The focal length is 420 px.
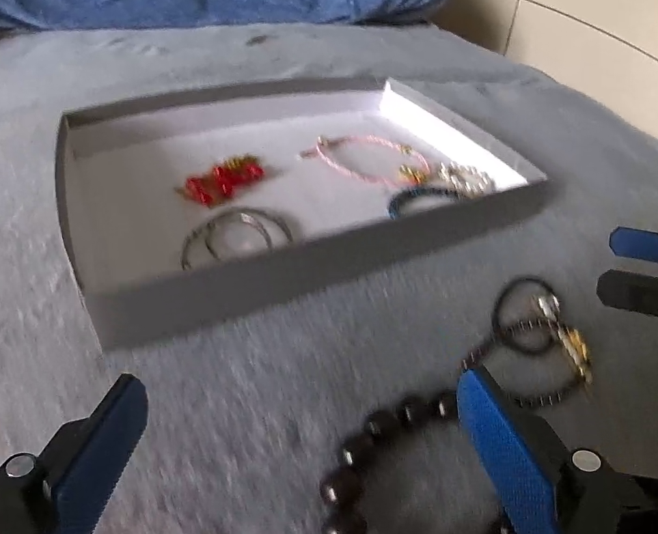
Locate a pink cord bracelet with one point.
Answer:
[359, 157]

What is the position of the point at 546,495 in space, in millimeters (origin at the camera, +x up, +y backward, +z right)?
(-43, -63, 41)

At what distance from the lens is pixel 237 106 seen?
1.020 ft

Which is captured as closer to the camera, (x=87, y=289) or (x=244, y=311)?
(x=87, y=289)

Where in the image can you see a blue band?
(424, 201)

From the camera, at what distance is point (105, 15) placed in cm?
67.7

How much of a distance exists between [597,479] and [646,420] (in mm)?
155

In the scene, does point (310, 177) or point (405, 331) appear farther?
point (310, 177)

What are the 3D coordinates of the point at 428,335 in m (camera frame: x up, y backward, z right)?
(-0.032, -0.190, 0.046)

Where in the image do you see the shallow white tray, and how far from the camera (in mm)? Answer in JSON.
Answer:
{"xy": [305, 276], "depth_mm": 185}

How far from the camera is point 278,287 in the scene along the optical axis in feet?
0.589

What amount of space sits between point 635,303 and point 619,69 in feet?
4.450

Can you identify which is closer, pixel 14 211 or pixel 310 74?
pixel 14 211

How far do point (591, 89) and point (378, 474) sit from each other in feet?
4.945

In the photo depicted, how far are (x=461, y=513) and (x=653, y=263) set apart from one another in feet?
0.975

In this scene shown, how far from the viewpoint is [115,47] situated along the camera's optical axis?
51.0 cm

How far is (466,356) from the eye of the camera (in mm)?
184

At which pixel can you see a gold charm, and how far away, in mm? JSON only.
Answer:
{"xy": [574, 352], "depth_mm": 186}

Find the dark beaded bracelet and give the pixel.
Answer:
(414,502)

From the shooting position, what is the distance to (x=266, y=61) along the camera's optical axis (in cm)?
50.0

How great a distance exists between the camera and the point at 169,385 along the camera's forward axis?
0.489 ft

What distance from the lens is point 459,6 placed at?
4.977ft
